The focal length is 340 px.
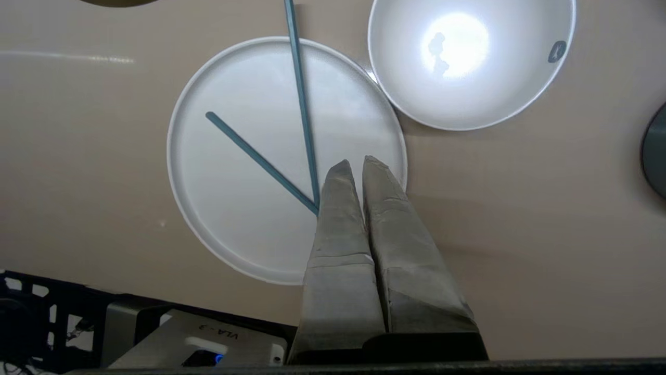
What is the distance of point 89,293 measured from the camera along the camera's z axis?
0.475m

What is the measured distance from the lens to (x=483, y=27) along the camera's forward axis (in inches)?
9.59

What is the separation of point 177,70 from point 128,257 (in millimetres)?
228

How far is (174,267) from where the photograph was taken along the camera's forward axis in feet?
1.282

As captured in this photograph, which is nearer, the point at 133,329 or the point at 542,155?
the point at 542,155

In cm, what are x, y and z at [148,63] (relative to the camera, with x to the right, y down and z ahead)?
(-18.3, -12.2, 32.6)

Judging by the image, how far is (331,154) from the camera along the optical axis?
1.097 feet

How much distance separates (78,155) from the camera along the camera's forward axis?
369 millimetres

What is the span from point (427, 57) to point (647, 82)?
20.3cm

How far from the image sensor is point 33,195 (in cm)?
39.5

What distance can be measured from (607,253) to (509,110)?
0.706 ft

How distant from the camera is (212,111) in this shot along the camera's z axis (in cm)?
33.6

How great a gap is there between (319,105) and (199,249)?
0.211 m

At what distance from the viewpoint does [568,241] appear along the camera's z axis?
32.7 centimetres

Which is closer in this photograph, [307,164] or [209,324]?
[307,164]

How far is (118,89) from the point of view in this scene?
1.112ft

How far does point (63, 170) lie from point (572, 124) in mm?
533

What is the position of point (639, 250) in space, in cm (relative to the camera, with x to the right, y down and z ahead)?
(29.1, 6.0, 31.9)

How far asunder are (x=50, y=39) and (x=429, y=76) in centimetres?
37.8

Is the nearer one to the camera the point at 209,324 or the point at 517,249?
the point at 517,249

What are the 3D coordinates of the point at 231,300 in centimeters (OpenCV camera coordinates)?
(-12.4, 13.2, 39.5)
